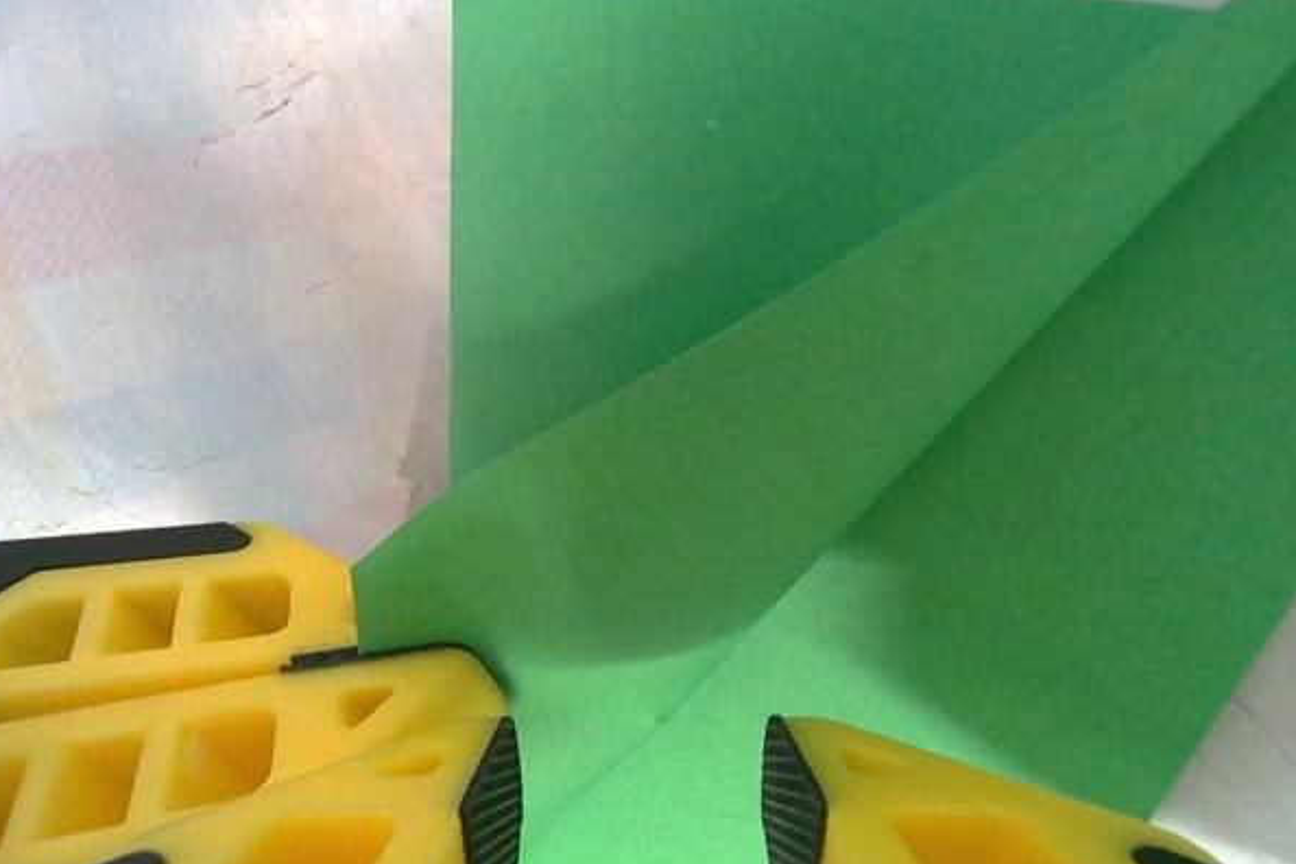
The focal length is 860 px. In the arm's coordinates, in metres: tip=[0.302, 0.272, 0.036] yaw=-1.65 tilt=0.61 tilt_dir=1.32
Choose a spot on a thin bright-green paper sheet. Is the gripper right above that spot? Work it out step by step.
Thin bright-green paper sheet: at (939, 269)
Where the gripper would land: (710, 686)
Offset right in the picture ~ 0.022 m
Offset up in the picture ~ 0.053 m
Picture right, in the arm's axes = (cos(yaw), sin(yaw)) = (cos(-1.65), sin(-1.65)) = (-0.079, -0.997)
Picture up, in the arm's axes = (-sin(yaw), cos(yaw)) = (0.997, -0.079)
Move = offset right * picture right + offset up * picture up = 0.022 * (-0.079, -0.997) + 0.053 * (0.997, -0.079) = (0.051, -0.026) m
Target = tip + move = (0.302, 0.272) + (0.051, -0.026) = (0.353, 0.246) m
Distance to move = sqrt(0.051**2 + (-0.026)**2) = 0.057 m
Lined up (within 0.02 m)? 0.057 >= 0.02, so no
